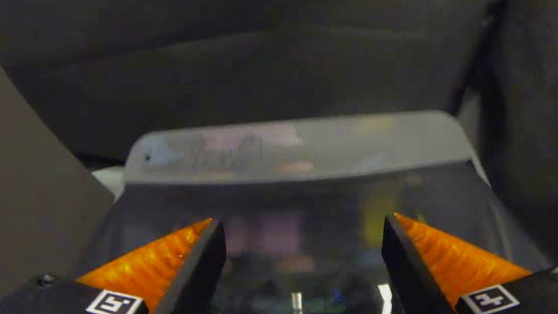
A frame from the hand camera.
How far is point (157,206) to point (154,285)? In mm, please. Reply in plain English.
Point (154,285) lies at a distance from point (157,206) of about 244 mm.
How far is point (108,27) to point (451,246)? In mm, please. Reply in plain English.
Point (451,246) lies at a distance from point (108,27) of about 680 mm.
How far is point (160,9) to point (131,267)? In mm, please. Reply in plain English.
Point (131,267) lies at a distance from point (160,9) of about 577 mm.
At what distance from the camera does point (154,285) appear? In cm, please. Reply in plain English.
The z-distance from the camera to point (154,285) is 10.4 cm.
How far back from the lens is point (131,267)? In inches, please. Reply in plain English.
From the lens, point (131,267) is about 4.5 in away.
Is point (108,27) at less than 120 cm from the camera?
yes
